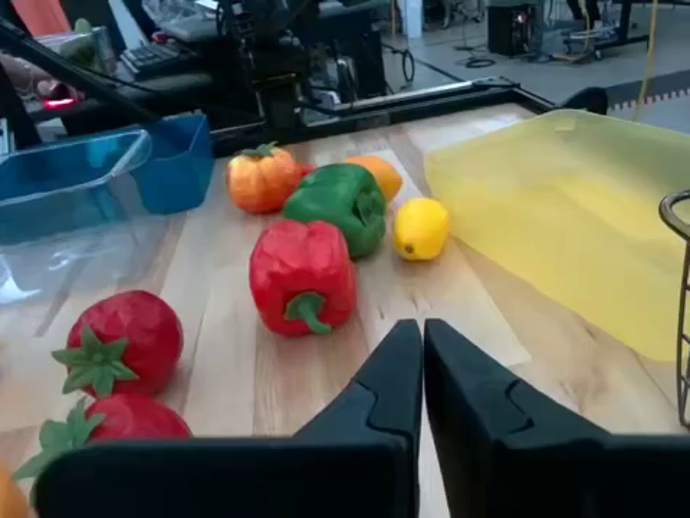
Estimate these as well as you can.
distance camera to the point at (x=184, y=236): 20.2 in.
range delta the point at (x=657, y=259) minus the point at (x=118, y=371): 2.4 in.
the point at (x=200, y=233) depth: 20.2 in.
the point at (x=657, y=259) → the red pepper at (x=299, y=274) length: 10.7 in.
the point at (x=684, y=75) farther than the red pepper at (x=299, y=274) by: 117.7 in.
